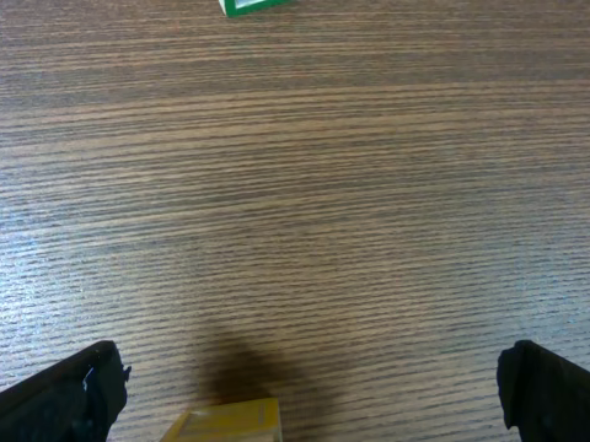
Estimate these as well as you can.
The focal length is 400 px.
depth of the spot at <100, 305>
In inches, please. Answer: 5.2 inches
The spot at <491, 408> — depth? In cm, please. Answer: 13.1 centimeters
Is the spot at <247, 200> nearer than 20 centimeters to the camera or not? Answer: Yes
